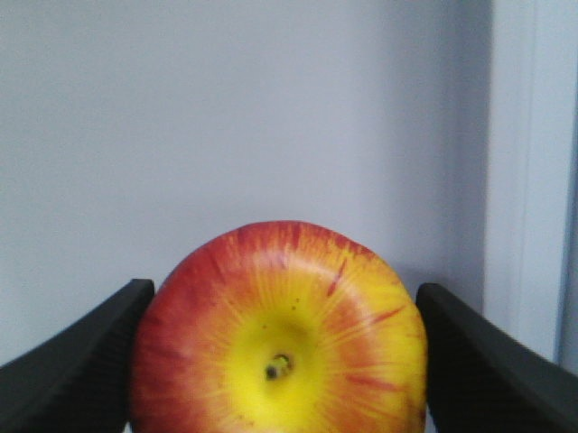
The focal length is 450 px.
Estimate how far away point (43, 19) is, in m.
0.176
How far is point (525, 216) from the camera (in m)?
0.142
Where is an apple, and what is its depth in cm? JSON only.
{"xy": [282, 329], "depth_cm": 9.8}
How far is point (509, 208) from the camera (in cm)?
14.1
